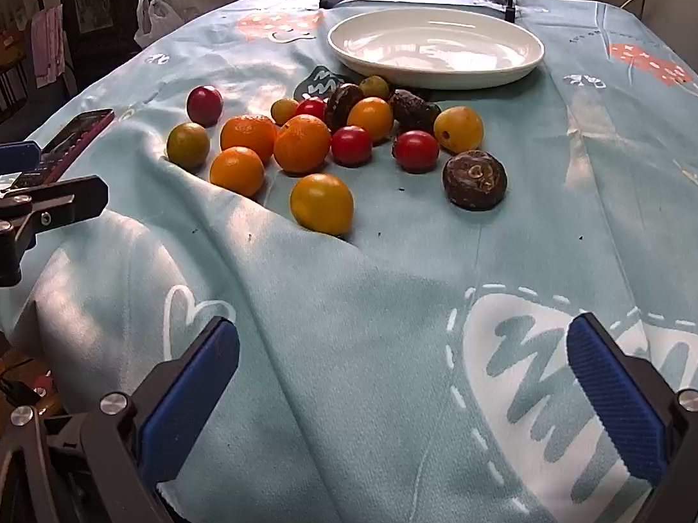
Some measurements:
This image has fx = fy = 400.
> Of left or right, which half of the picture lacks the small orange fruit near (236, 171)?
Right
> If the red tomato near (415, 150) rolls and bumps the small orange fruit near (236, 171), does the small orange fruit near (236, 171) get pushed left or right as the camera sees it?
Left
